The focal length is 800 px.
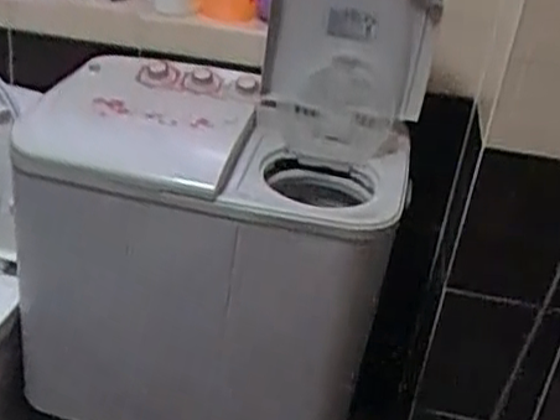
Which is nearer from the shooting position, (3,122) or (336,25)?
(3,122)

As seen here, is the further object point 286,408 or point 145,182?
point 286,408

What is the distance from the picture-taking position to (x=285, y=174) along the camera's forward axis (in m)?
1.747

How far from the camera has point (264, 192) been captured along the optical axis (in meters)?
1.520

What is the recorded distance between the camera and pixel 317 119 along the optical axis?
1.747m

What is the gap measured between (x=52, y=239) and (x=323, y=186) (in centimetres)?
59.6

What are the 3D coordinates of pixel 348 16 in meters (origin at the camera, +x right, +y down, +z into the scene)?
(0.145, -0.411, 1.746)

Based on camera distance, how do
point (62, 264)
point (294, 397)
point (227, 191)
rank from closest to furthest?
point (227, 191), point (62, 264), point (294, 397)

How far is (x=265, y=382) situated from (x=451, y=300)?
0.446 meters

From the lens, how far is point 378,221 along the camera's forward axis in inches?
58.88

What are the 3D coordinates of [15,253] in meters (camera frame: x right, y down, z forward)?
(-0.589, 0.096, 1.747)

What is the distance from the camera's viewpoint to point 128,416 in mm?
1790

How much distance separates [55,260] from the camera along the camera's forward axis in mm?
1646

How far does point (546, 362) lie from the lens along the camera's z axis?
5.638ft

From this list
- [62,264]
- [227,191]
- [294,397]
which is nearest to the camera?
[227,191]

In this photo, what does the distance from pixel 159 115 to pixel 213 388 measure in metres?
0.622

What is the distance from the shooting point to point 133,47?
182.0 cm

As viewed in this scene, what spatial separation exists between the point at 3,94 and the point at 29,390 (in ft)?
2.180

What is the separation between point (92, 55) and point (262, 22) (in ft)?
1.376

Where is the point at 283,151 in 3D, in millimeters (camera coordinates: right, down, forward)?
(6, -122, 1696)

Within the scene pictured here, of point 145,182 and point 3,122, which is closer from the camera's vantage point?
point 145,182

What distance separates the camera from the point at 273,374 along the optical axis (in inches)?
69.65

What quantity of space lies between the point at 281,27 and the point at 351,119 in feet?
1.078
